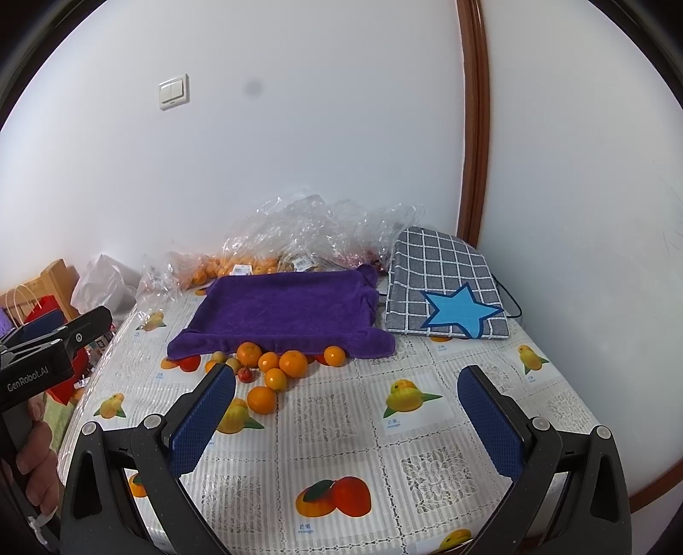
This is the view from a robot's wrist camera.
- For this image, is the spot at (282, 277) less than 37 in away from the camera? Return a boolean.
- true
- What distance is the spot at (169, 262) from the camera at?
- 21.7 in
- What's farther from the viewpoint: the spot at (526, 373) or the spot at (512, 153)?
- the spot at (512, 153)
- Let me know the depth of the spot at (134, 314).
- 20.0 in
